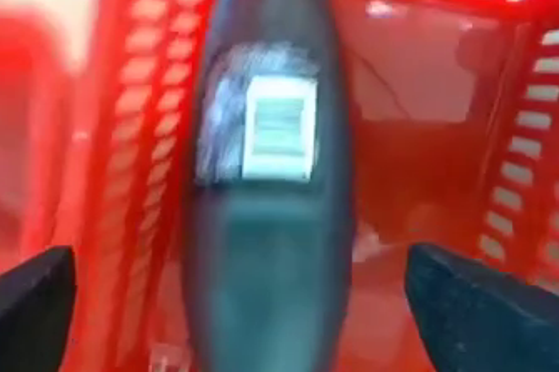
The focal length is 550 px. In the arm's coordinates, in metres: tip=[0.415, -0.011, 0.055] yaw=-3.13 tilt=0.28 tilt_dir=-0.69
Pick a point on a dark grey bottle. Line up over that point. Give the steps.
Dark grey bottle: pixel (266, 219)
Going straight down, the gripper lands at: (264, 248)
Error right in the image ~ 0.000 m
Error up in the image ~ 0.006 m
Image right, in the arm's axes = (cos(yaw), sin(yaw)) = (cos(-3.13), sin(-3.13)) = (-1.000, -0.012)
Image up, in the arm's axes = (-sin(yaw), cos(yaw)) = (0.012, -1.000)
Move = error right * image right + error up * image up = 0.000 * (-1.000, -0.012) + 0.006 * (0.012, -1.000) = (0.000, -0.006) m
Goal = tip + move = (0.415, -0.011) + (0.000, -0.006) = (0.415, -0.017) m
Distance to move = sqrt(0.000**2 + (-0.006)**2) = 0.006 m
Lined up before moving (within 0.02 m)? 0.006 < 0.02, so yes
